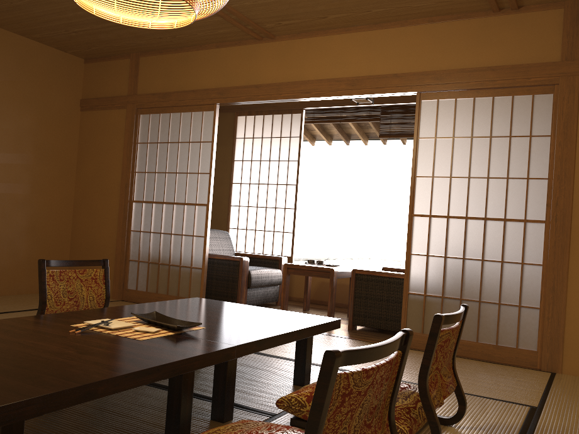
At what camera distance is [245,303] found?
214 inches

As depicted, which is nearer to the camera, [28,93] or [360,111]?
[28,93]

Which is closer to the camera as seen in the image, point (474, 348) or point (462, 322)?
point (462, 322)

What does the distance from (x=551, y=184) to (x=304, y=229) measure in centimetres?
982

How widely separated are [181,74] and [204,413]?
3771 millimetres

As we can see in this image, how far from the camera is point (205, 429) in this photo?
2.23m

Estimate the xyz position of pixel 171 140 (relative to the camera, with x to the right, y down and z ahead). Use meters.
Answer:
(-1.93, -1.25, 9.18)

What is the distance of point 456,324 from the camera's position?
2.31 meters

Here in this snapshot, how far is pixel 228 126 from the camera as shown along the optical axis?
718cm

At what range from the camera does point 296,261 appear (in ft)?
28.3

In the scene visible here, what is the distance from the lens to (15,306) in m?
4.86

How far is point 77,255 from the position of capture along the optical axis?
596cm

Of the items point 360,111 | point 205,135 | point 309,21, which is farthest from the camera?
point 205,135

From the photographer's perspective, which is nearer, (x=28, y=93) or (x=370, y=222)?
(x=28, y=93)

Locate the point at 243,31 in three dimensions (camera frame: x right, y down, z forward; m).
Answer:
(-0.40, -1.60, 4.84)

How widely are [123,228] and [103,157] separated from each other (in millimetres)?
804

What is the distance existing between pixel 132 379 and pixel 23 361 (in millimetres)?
352

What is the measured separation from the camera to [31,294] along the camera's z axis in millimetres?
5637

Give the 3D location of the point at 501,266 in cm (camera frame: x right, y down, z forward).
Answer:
(149, 35, 388)

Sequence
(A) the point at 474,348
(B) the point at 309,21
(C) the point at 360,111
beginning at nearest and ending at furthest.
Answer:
(A) the point at 474,348 → (B) the point at 309,21 → (C) the point at 360,111

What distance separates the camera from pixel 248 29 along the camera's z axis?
15.6 feet

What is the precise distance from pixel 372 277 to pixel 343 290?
1598mm

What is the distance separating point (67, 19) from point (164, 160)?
14.2 ft
